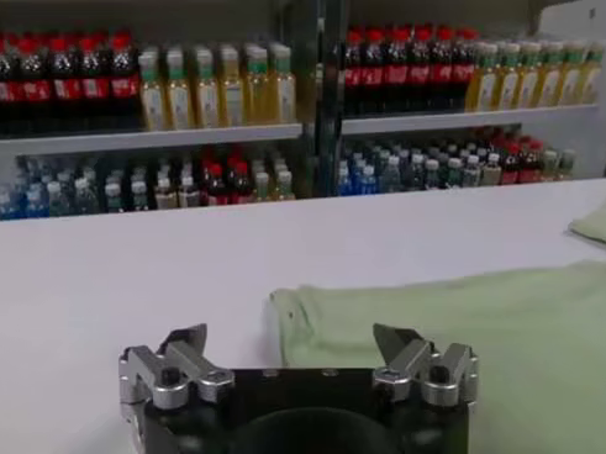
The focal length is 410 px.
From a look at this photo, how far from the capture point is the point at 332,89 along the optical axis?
1.059 metres

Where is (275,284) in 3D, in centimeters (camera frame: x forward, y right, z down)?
(34.0, -2.3, 4.8)

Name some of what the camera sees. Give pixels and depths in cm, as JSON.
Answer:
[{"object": "shirt", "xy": [464, 326], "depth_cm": 30.5}]

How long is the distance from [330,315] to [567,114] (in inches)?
55.19

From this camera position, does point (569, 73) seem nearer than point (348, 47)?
No

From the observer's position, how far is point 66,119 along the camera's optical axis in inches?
40.16

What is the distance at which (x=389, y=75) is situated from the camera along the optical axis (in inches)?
47.13

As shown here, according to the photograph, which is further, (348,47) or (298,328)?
(348,47)

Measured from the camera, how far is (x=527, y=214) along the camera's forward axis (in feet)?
1.580

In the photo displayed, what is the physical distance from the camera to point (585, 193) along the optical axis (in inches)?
21.35

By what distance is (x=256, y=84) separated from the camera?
1.118 m

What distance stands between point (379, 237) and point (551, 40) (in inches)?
51.12

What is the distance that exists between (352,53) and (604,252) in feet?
2.948

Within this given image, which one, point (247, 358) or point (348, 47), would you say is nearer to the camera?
point (247, 358)

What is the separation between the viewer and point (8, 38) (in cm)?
99.7

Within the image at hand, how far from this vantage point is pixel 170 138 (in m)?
1.073

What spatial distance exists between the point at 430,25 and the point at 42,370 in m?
1.428

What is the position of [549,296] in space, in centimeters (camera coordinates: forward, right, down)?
(34.3, 19.7, 5.6)
